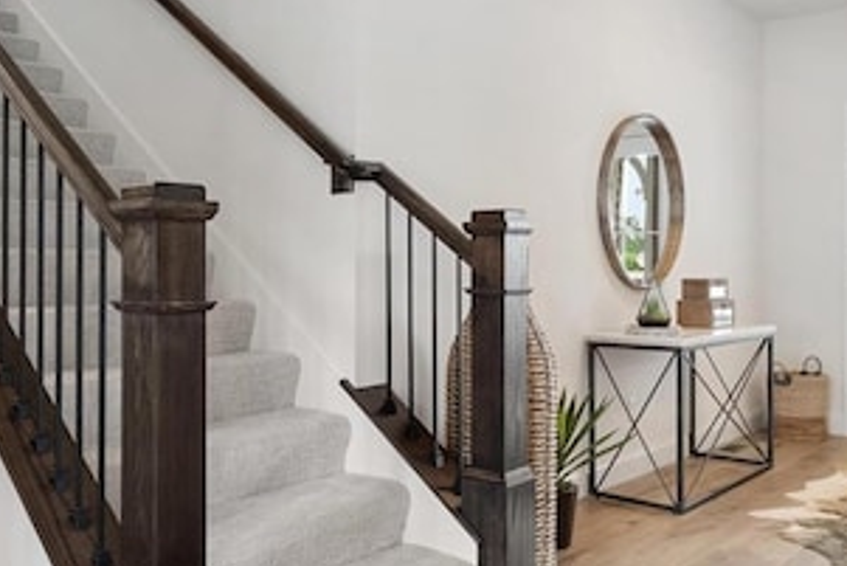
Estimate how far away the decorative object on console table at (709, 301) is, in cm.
441.4
